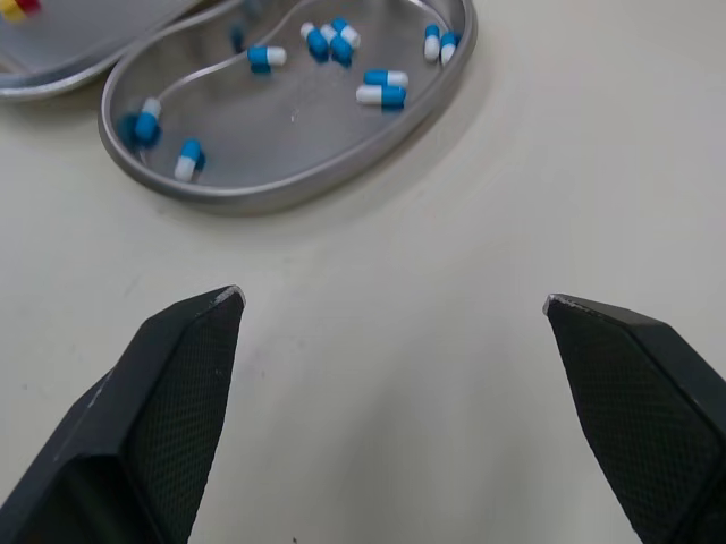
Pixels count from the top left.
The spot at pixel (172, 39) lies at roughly 19 cm from the camera.
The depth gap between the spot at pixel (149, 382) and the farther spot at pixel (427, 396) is 8 cm.
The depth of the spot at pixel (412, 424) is 14 cm.
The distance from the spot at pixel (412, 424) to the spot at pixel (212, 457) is 7 cm.
